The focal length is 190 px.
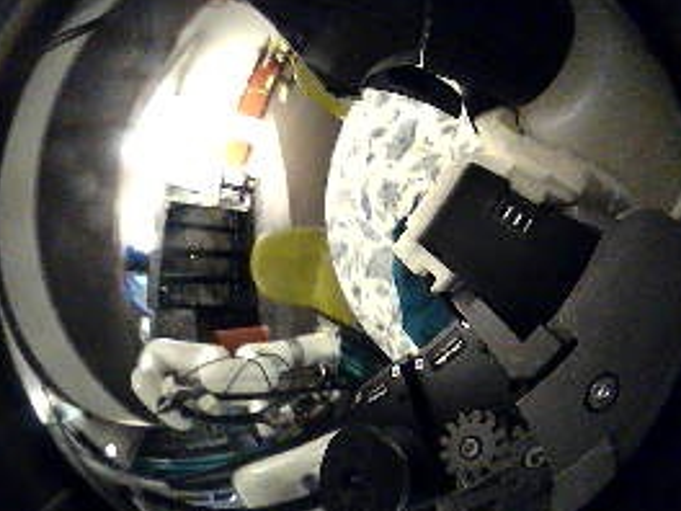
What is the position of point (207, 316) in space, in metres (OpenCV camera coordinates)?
(-2.544, 1.214, 3.316)

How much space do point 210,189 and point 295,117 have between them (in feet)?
8.36

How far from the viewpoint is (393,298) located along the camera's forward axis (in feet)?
1.42

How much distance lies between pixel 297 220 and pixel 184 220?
267.8 cm

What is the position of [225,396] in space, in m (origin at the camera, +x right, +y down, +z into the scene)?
(-0.251, 0.314, 0.343)

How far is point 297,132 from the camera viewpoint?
288.4 cm

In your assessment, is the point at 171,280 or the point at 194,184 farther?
the point at 194,184

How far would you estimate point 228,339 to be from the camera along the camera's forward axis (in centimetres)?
259.4

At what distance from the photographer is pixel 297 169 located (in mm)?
2743

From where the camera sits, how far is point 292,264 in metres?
1.14

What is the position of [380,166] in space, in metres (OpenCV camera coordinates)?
(0.102, -0.227, 0.467)

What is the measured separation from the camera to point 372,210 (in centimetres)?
48.6

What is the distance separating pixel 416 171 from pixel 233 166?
499.3cm

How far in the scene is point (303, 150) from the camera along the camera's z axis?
2.68 meters

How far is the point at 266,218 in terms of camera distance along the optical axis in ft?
10.92

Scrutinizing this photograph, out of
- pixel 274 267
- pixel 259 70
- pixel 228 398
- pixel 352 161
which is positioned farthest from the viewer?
pixel 259 70

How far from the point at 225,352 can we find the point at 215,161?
15.887 feet

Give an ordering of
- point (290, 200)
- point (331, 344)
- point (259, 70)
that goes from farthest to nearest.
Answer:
point (259, 70)
point (290, 200)
point (331, 344)

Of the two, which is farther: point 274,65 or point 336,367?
point 274,65

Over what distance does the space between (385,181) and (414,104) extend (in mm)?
219

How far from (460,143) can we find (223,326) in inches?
172.15

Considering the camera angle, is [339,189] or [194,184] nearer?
[339,189]

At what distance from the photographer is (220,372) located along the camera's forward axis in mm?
385
